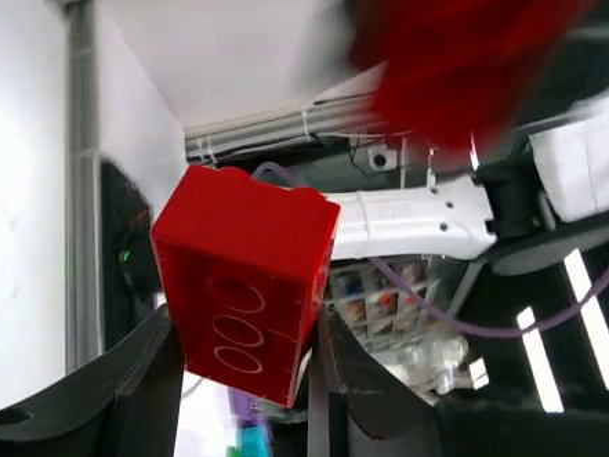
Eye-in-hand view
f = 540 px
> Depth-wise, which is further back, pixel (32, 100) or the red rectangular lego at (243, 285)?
pixel (32, 100)
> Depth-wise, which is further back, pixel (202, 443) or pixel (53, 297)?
pixel (202, 443)
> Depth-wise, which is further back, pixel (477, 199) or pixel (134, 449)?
pixel (477, 199)
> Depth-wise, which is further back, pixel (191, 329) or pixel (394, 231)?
pixel (394, 231)
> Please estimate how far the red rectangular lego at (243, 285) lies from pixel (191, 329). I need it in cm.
3.0 cm
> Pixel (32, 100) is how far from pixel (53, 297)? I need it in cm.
15.6 cm
